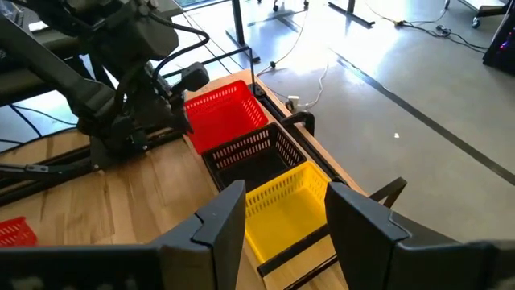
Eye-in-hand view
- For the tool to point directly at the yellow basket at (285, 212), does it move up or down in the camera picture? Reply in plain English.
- Down, as the camera sees it.
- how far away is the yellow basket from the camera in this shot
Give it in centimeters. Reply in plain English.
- It's roughly 45.5 cm from the lens.
